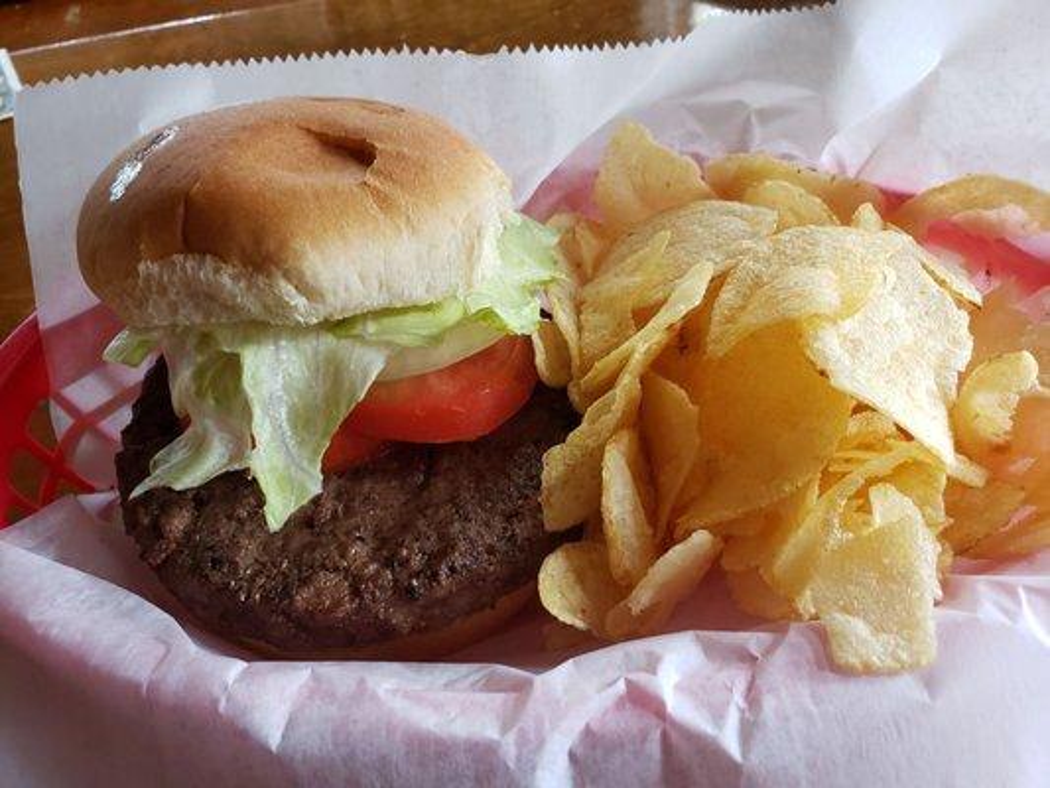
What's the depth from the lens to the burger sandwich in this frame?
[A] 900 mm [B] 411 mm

B

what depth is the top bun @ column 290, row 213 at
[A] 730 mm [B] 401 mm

B

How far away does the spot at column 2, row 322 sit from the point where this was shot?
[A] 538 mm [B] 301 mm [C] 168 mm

A

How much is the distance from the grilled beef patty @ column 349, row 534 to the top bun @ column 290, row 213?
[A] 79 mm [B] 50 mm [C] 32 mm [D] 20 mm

A

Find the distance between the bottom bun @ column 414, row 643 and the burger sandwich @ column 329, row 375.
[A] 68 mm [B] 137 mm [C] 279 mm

A

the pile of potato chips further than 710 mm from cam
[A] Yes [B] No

B

